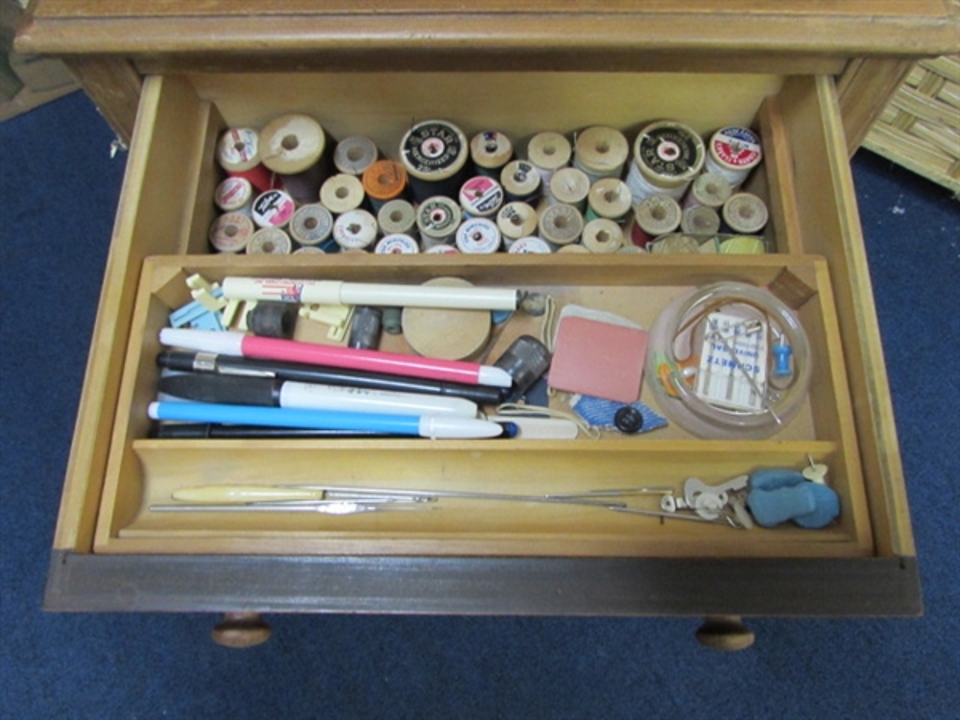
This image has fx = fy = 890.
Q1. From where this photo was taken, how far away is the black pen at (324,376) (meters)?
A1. About 0.360 m

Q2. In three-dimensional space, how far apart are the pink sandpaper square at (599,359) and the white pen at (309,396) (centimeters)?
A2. About 12.0 cm

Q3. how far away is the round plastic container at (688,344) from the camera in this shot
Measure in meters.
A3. About 0.376 m

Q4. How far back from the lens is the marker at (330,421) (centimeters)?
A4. About 35.4 cm

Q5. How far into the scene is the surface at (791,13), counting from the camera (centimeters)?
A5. About 32.7 cm

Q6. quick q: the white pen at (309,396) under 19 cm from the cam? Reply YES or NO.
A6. NO

